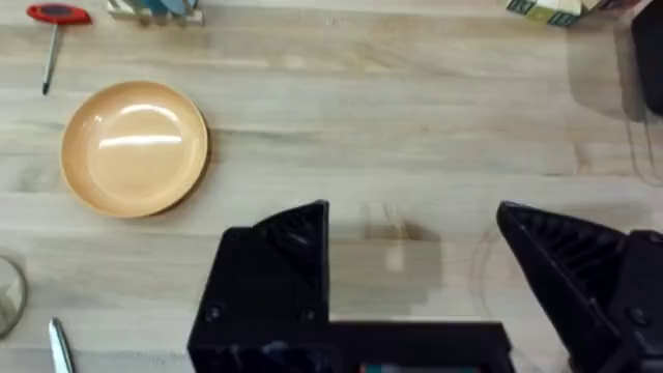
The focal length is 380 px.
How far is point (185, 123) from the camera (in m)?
0.492
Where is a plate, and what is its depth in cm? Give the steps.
Position in the image: (135, 140)
Opposite edges: (61, 149), (206, 149)
Span in the image = 206 - 61 = 145 px
Physical span: about 17.2 cm
Depth = focal length * physical span / span in the image = 380 * 17.2 / 145 = 45.1 cm
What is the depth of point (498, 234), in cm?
47.9
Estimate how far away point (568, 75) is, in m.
0.524
